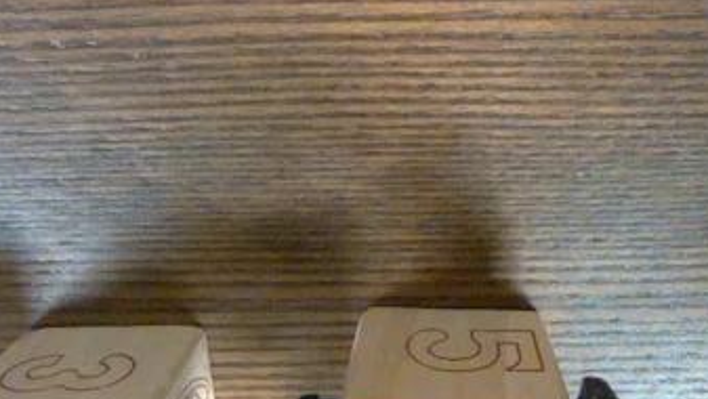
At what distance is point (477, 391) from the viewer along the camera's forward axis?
0.276 feet

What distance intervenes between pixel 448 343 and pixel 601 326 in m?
0.03

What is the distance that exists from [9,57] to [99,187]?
0.076ft

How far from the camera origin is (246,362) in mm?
119

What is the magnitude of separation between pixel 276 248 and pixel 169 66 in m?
0.03

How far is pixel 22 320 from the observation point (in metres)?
0.12

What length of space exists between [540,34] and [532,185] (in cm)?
2.3

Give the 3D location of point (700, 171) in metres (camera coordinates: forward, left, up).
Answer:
(0.102, -0.055, 0.004)

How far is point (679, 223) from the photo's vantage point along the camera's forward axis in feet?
0.34

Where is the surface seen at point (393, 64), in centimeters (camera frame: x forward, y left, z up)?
(10.2, -0.6, 2.0)

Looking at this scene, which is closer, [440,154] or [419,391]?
[419,391]

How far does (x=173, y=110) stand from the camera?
4.25 inches

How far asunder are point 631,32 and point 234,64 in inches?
2.35

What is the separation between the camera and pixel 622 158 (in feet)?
0.34

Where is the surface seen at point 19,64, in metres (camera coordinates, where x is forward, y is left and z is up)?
(0.108, 0.050, 0.020)

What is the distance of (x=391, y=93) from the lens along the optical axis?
0.340ft

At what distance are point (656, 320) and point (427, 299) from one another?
0.127 ft

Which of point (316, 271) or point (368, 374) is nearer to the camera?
point (368, 374)

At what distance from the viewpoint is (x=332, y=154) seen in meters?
0.11

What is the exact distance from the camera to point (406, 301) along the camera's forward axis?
11.3 centimetres
